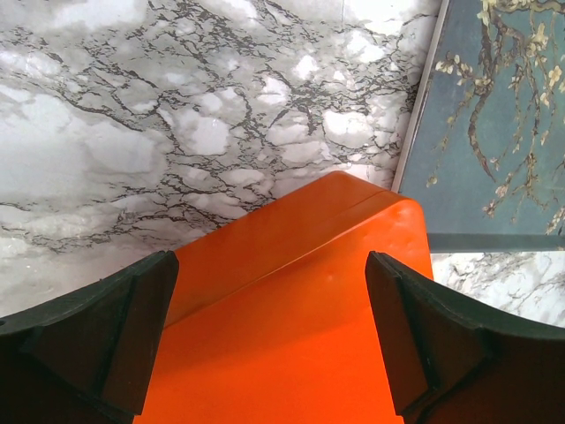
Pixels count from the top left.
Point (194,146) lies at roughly 18.9 centimeters from the camera.
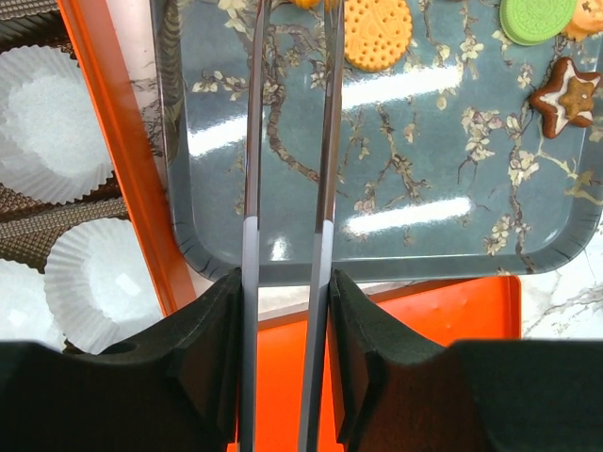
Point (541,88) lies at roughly 25.1 centimeters from the camera.
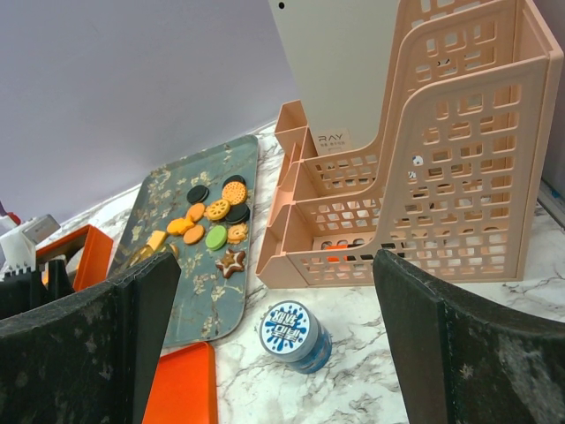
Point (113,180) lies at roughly 83.7 centimeters from the camera.
